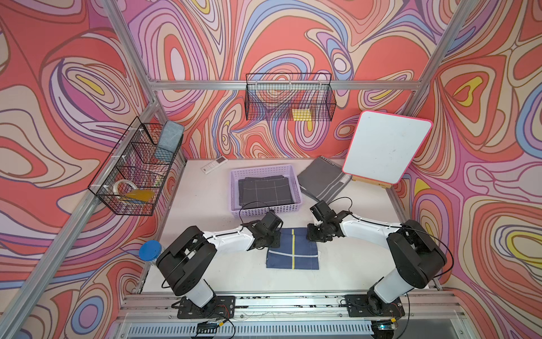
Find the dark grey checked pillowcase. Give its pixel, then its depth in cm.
(273, 190), 105.0 cm
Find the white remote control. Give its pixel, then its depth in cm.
(220, 161), 120.2 cm
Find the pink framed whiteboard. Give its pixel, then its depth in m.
(390, 153), 0.952 m
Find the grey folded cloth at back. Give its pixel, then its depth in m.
(322, 174), 1.139 m
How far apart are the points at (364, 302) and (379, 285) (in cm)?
17.5
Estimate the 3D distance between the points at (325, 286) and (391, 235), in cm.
40.8
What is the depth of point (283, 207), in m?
0.951
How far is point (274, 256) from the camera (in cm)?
85.8
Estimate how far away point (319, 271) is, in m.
0.837
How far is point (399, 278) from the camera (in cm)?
52.7
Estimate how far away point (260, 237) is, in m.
0.655
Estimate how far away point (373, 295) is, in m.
0.669
